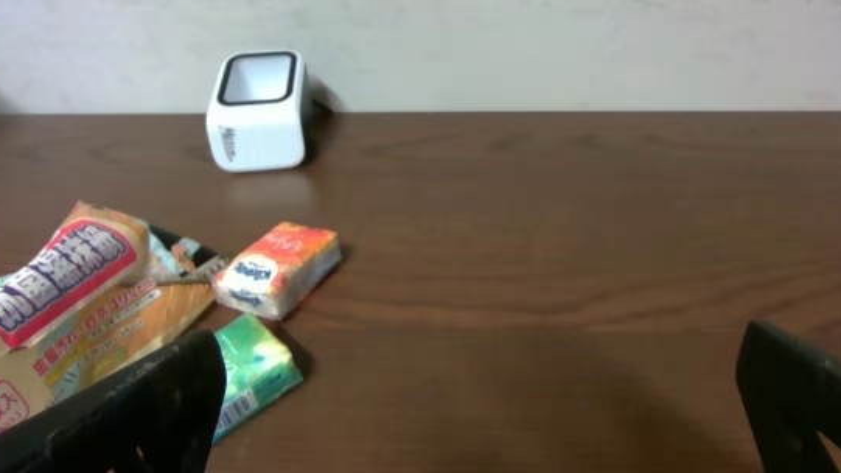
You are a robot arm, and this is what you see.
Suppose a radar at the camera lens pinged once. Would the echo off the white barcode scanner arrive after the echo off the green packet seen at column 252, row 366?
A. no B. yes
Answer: B
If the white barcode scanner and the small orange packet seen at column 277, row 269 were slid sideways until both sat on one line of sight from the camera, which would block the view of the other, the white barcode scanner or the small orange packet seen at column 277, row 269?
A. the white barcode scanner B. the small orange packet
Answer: B
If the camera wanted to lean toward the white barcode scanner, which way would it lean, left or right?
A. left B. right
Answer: A
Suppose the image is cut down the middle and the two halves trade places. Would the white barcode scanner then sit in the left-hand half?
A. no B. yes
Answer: A
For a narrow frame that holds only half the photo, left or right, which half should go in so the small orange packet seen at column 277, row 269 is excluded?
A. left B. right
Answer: B
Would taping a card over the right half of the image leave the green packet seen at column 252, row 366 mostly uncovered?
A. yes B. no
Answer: A
